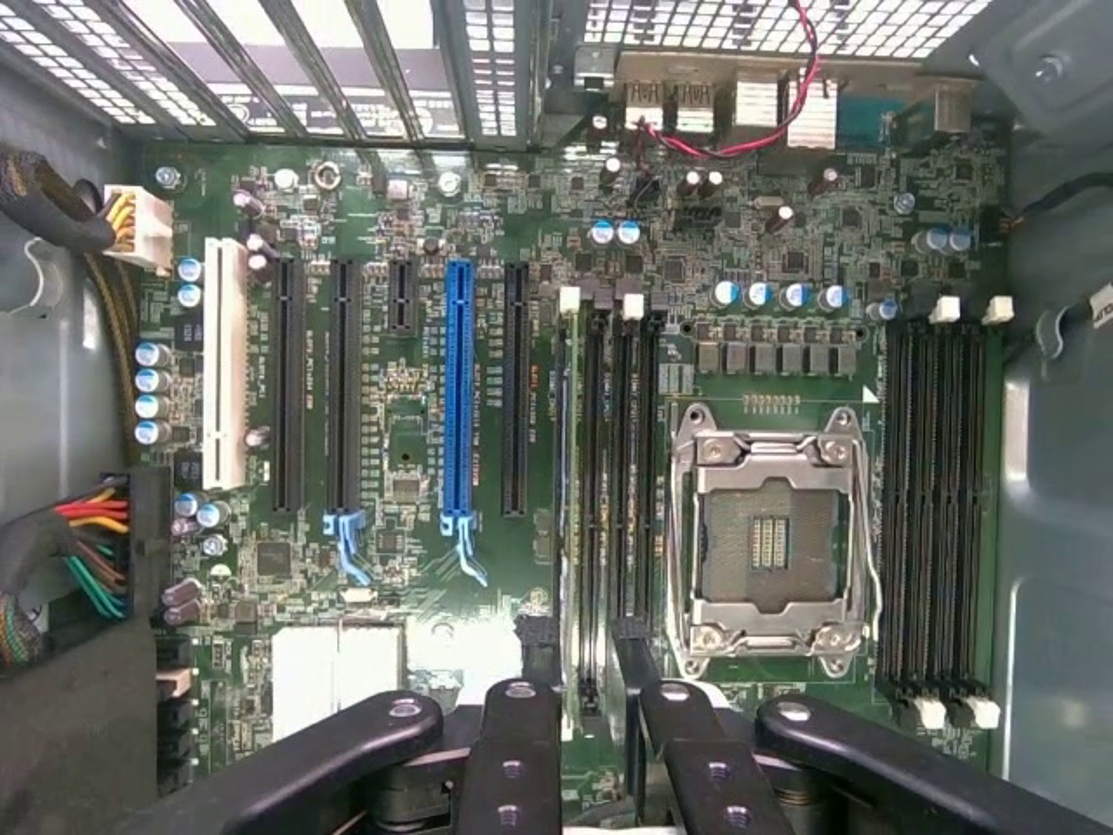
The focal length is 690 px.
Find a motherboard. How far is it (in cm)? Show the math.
Pixel: (585, 383)
Endpoints: (176, 484), (996, 450)
Size in the image = sqrt((996 - 176)**2 + (484 - 450)**2) = 821 px
Physical size ~ 30.5 cm
Distance = focal length * physical size / size in the image = 690 * 30.5 / 821 = 25.6 cm
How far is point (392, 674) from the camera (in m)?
0.24
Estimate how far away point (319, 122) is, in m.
0.23
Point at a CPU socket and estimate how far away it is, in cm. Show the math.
Pixel: (767, 543)
Endpoints: (771, 432), (771, 654)
Size in the image = 654 - 432 = 222 px
Physical size ~ 8.3 cm
Distance = focal length * physical size / size in the image = 690 * 8.3 / 222 = 25.8 cm
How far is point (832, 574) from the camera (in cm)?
25.7
